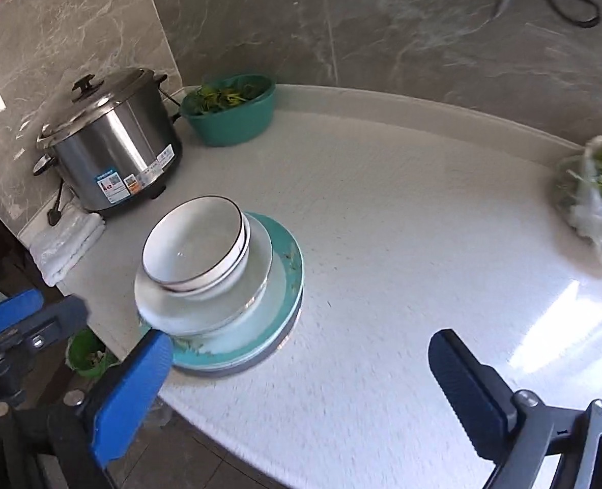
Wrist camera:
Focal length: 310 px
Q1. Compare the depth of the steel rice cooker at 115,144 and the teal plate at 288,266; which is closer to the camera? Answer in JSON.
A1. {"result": "teal plate"}

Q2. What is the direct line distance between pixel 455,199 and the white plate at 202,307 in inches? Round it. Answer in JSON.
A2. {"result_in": 14}

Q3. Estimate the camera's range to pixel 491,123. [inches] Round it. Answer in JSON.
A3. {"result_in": 16}

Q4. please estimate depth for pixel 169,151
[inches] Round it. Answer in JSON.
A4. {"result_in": 19}

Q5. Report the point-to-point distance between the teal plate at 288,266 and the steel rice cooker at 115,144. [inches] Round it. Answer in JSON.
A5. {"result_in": 13}

